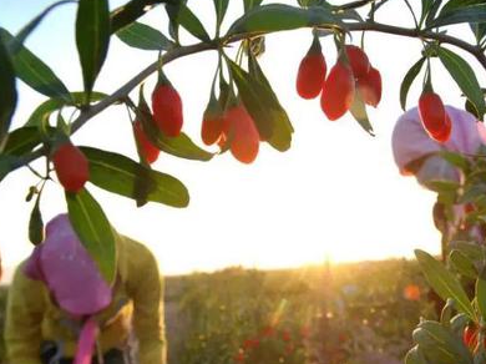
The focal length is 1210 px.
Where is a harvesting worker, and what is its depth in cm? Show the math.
Pixel: (430, 146)
Edge pixels: (435, 95), (445, 238)
Apparent size = √((445 - 435)² + (238 - 95)²) = 143 px
True size ≈ 41.9 cm
Depth = focal length · true size / apparent size = 1210 · 41.9 / 143 = 354.5 cm
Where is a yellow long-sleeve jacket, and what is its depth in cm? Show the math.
Pixel: (114, 320)
Edge pixels: (6, 348), (162, 296)
Apparent size = √((162 - 6)² + (348 - 296)²) = 164 px
True size ≈ 55.6 cm
Depth = focal length · true size / apparent size = 1210 · 55.6 / 164 = 410.2 cm
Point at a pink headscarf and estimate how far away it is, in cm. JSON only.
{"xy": [71, 297], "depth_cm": 377.8}
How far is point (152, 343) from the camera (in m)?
4.272
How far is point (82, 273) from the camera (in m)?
3.740
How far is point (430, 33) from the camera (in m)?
1.901
